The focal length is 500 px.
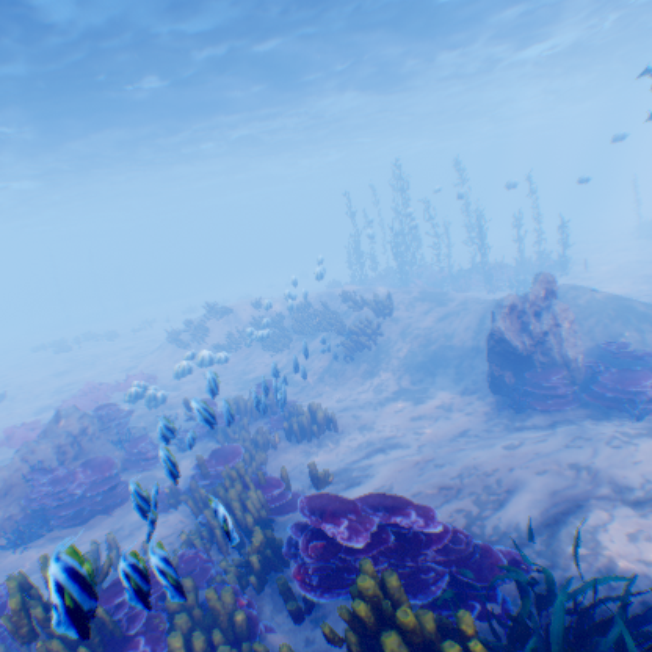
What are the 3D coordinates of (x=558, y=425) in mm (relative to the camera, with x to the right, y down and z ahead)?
(4747, 2072, 10402)

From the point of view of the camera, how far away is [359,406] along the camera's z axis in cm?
1439

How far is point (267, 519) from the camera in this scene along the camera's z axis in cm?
798

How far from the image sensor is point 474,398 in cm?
1333

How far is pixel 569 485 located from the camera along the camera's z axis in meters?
6.37

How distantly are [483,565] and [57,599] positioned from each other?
4.27 metres

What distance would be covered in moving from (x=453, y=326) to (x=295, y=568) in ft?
40.4

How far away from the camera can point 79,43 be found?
17001 millimetres

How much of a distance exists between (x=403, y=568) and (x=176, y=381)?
17571 mm

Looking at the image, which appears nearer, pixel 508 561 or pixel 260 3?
pixel 508 561

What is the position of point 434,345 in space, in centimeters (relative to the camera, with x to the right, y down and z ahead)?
(351, 69, 1648)

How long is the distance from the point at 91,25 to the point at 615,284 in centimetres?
2283

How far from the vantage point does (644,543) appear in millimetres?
5089

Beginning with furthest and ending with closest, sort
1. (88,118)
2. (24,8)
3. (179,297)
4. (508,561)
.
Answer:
1. (179,297)
2. (88,118)
3. (24,8)
4. (508,561)

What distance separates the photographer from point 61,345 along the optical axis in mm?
34540

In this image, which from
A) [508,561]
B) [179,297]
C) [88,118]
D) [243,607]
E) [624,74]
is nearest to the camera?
[508,561]

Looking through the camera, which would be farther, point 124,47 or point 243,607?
point 124,47

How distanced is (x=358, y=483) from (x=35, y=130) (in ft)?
84.8

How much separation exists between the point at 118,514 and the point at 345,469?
5.16m

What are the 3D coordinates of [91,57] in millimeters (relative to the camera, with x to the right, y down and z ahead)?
(-8559, -9719, 18317)

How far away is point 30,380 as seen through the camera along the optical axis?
2742cm

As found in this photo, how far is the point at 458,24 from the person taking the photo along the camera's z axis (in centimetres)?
2357

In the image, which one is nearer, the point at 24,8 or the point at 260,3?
the point at 24,8
